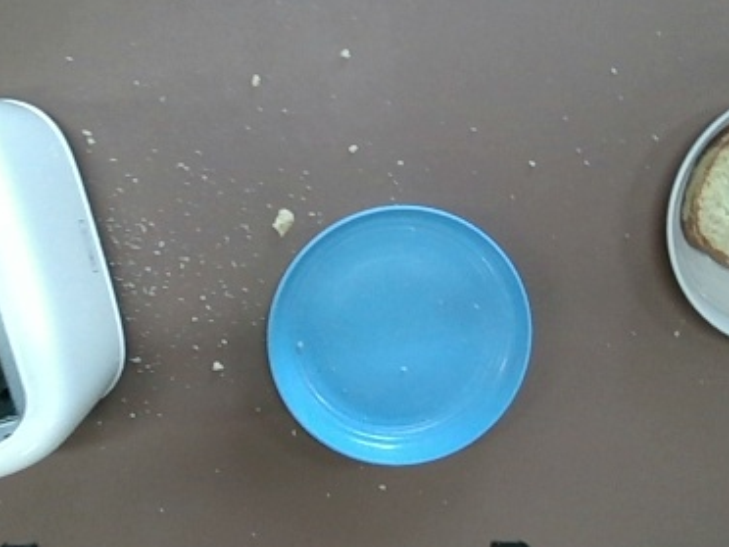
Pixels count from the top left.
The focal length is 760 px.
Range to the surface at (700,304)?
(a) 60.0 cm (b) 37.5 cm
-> (a)
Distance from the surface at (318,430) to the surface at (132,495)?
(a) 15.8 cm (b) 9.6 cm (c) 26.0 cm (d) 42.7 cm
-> (a)
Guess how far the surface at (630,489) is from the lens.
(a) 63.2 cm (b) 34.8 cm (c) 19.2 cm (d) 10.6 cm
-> (a)
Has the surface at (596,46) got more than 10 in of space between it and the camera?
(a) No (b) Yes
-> (b)
